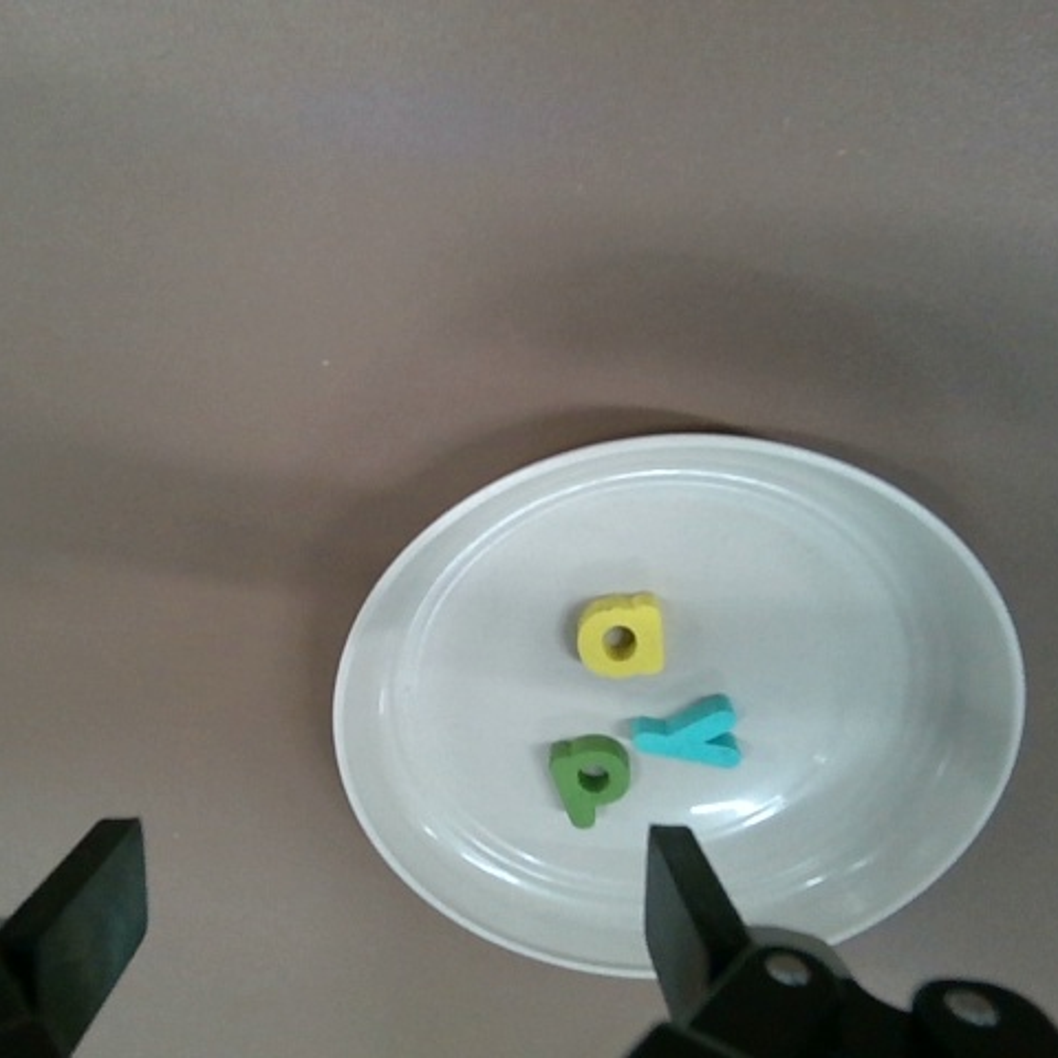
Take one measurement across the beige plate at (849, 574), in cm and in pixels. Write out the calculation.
Physical size ≈ 19.6 cm
Opposite edges: (337, 763), (1016, 640)
Size in the image = √((1016 - 337)² + (763 - 640)²) = 690 px
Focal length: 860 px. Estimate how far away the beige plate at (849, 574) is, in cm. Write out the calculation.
Distance from the camera = focal length × physical size / size in the image = 860 × 19.6 / 690 = 24.4 cm
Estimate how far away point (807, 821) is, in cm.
28.0
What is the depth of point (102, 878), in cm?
13.2
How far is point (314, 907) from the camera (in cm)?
33.3
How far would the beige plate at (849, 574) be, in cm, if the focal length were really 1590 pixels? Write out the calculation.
Distance from the camera = focal length × physical size / size in the image = 1590 × 19.6 / 690 = 45.2 cm
